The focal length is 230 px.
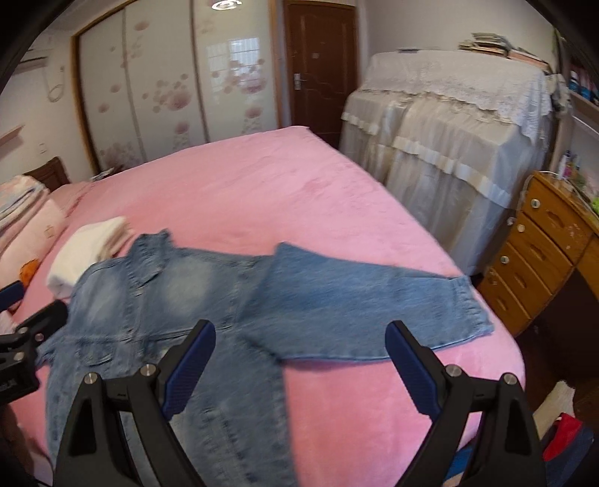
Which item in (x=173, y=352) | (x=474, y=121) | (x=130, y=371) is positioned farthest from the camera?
(x=474, y=121)

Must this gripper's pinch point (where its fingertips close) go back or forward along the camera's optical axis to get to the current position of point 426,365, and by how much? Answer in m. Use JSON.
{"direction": "back", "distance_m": 0.057}

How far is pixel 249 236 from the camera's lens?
520 mm

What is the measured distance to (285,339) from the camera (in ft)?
1.001

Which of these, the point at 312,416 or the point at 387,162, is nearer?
the point at 312,416

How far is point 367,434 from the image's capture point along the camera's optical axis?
0.215 m

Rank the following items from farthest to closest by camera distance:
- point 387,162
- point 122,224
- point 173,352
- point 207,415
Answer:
point 387,162 > point 122,224 > point 207,415 > point 173,352

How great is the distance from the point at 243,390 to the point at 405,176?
121.6 cm

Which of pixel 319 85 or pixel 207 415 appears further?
pixel 319 85

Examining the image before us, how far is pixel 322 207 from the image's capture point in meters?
0.590

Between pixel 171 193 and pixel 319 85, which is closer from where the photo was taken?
pixel 171 193

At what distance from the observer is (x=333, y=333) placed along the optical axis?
0.326 metres

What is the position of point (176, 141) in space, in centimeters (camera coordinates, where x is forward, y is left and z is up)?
(176.9, 119.0, 111.8)

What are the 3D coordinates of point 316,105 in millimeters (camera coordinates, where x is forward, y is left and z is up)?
(2378, -203, 1891)

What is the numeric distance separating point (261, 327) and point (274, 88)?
2.143 metres

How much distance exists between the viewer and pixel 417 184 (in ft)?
3.395

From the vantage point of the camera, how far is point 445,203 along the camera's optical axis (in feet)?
3.070

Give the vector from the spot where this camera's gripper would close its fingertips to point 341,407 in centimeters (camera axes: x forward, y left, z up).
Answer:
(11.9, -5.3, -15.9)

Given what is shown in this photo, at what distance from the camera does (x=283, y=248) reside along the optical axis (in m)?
0.390

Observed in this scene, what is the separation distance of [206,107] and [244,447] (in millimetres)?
2290

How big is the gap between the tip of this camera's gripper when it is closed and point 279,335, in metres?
0.201

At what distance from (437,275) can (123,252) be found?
79.3cm

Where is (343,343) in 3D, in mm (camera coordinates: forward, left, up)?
(309, -62, -123)

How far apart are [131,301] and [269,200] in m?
0.453

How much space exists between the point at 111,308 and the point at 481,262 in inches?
59.16

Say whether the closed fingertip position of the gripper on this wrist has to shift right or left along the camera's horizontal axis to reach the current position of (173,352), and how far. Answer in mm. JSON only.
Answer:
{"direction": "left", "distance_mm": 54}

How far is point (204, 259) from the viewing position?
1.540ft
